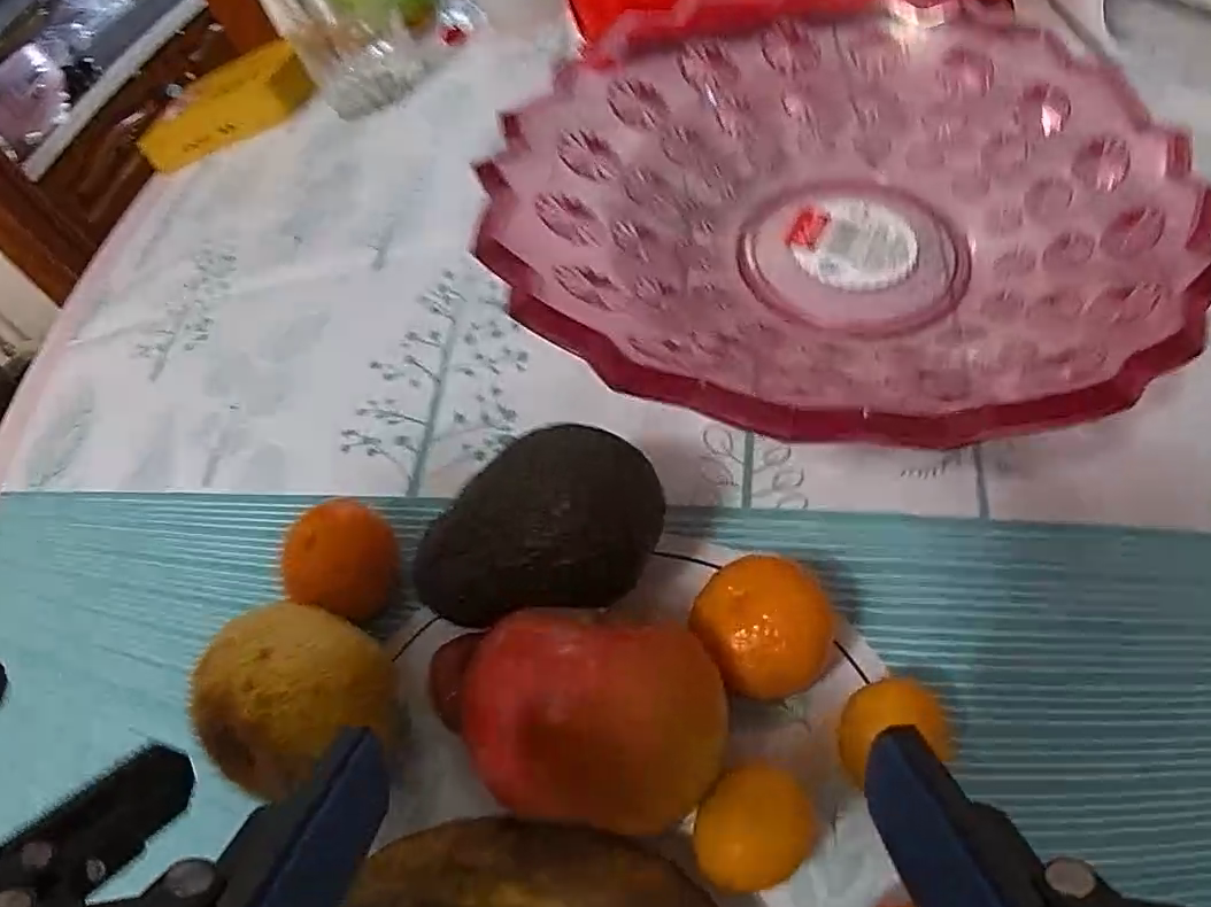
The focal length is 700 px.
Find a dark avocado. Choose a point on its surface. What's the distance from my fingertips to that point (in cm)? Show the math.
Where the fingertips would meet: pixel (633, 734), depth ≈ 12.9 cm
Dark avocado: pixel (564, 520), depth ≈ 18.6 cm
Forward = object depth - fingertip depth = 18.6 - 12.9 = 5.7 cm
Right of the fingertips ≈ -1.8 cm
Down from the fingertips ≈ -4.2 cm
Total distance = √(forward² + right² + down²) = √(5.7² + (-1.8)² + (-4.2)²) = 7.3 cm
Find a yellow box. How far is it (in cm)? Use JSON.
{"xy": [264, 85], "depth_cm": 42.7}
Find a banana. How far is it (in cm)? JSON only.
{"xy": [602, 893], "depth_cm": 16.4}
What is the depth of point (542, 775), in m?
0.16
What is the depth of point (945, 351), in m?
0.22
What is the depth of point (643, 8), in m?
0.33
